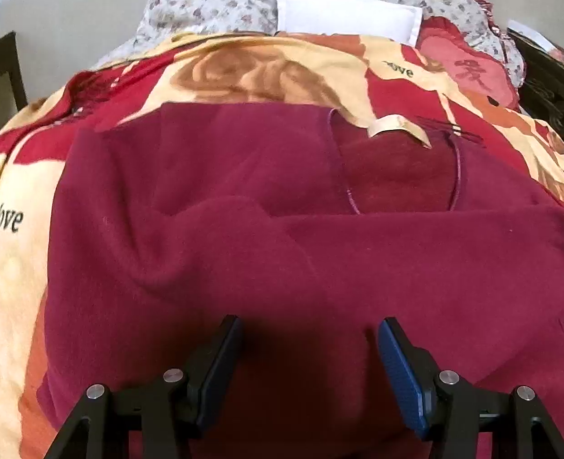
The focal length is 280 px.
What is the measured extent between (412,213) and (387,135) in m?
0.055

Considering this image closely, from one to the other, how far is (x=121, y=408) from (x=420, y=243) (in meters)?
0.163

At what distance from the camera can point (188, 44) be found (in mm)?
329

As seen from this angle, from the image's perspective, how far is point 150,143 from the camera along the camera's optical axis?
150mm

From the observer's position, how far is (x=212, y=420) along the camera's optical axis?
7.0cm

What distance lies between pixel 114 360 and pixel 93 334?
15 mm

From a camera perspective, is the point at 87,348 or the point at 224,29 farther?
the point at 224,29

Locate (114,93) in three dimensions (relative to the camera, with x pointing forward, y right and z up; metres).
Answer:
(0.275, -0.214, 0.174)

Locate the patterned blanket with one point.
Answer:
(5, 277)

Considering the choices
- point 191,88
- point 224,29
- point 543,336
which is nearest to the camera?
point 543,336

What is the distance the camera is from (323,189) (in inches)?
6.26

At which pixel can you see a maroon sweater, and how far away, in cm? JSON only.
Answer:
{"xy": [294, 240], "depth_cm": 14.3}

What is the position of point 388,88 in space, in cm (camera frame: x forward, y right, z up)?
(34.4, 14.6, 20.7)

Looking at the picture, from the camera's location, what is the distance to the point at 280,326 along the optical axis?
120 millimetres

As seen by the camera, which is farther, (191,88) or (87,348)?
(191,88)

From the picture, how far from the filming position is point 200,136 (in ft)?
0.515

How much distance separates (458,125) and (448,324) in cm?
33.0

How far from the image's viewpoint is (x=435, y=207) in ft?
0.549

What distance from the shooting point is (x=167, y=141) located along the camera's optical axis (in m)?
0.151
